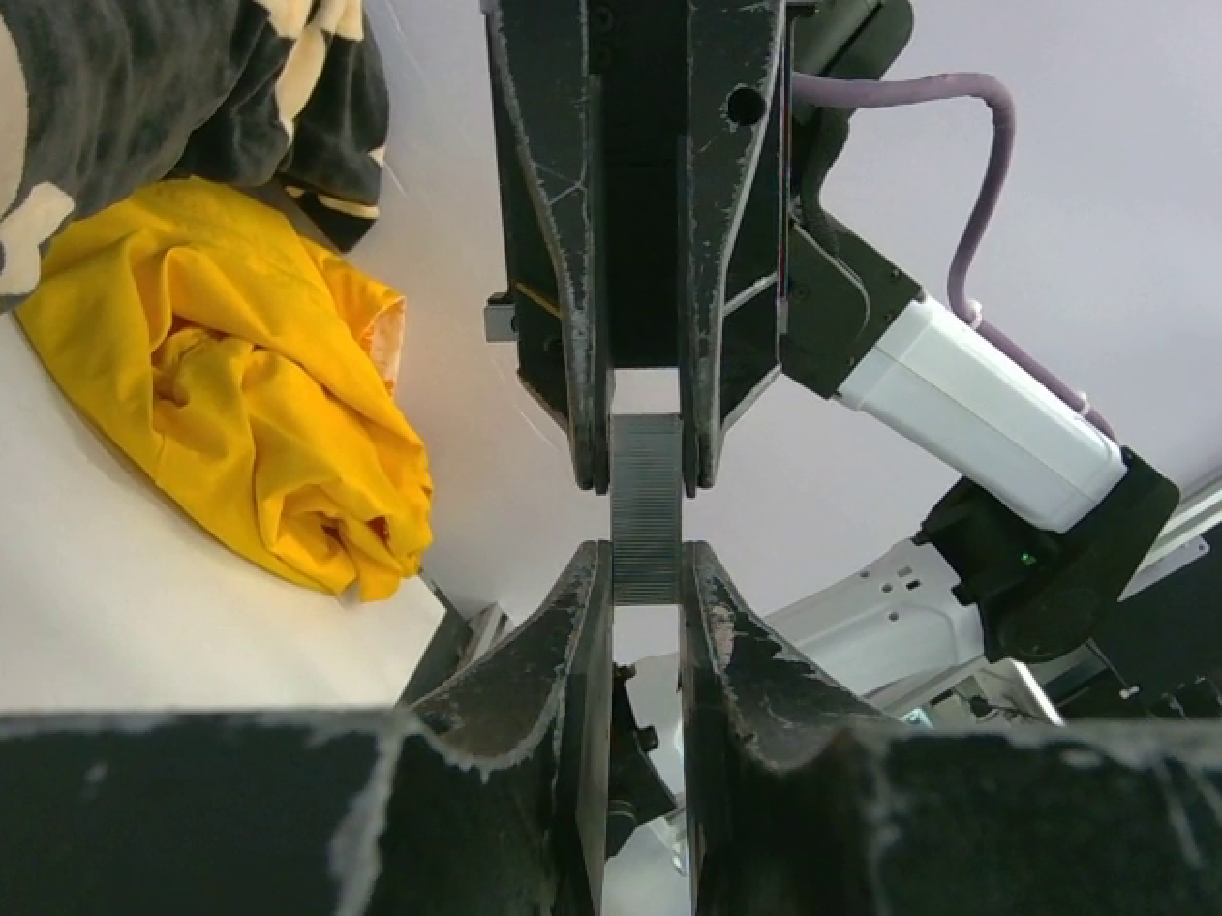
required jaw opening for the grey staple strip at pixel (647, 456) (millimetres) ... 12
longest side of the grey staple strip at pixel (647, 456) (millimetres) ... 32
